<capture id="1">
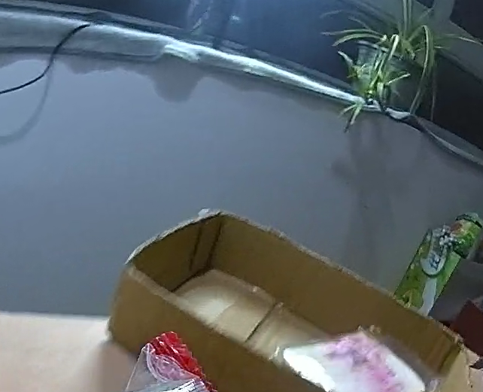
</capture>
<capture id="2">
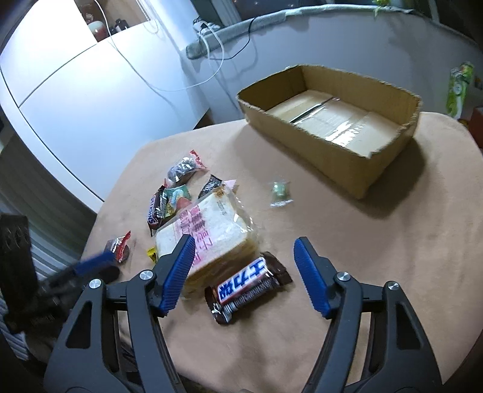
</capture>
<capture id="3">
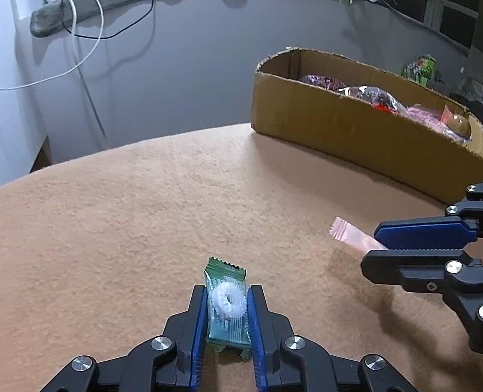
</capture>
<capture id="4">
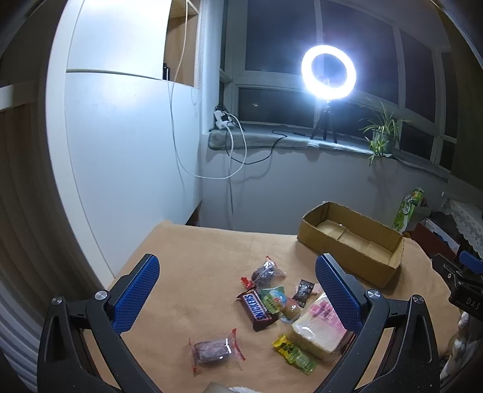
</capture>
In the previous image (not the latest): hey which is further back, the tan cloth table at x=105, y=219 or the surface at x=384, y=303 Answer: tan cloth table at x=105, y=219
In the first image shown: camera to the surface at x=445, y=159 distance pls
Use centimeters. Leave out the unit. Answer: 90.9
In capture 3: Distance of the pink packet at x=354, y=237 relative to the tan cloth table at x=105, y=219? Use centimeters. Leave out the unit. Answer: 15.6
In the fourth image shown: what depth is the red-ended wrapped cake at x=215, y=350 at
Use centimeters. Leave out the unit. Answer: 17.7
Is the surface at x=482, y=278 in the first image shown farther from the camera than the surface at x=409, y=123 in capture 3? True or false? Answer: true
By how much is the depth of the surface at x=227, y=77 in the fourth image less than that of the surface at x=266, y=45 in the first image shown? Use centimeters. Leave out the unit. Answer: 39.0
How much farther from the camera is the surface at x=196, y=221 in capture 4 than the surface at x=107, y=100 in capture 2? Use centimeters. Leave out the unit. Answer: 55.8
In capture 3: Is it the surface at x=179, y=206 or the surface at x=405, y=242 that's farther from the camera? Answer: surface at x=179, y=206
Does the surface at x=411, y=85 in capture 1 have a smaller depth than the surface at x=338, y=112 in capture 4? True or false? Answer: true
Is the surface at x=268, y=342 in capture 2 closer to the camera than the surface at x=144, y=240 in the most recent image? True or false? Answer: true
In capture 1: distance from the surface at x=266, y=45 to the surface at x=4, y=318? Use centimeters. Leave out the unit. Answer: 138.3
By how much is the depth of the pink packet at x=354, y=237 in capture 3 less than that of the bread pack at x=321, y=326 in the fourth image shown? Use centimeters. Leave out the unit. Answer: 7.4
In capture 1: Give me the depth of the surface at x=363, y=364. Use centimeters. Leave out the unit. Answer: 31.6
